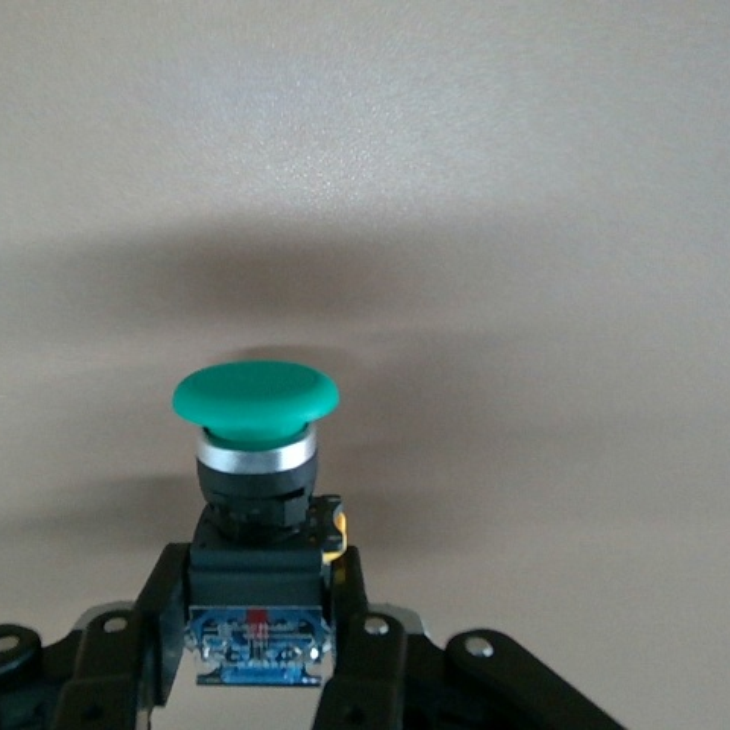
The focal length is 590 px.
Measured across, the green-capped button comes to 1.4 inches.
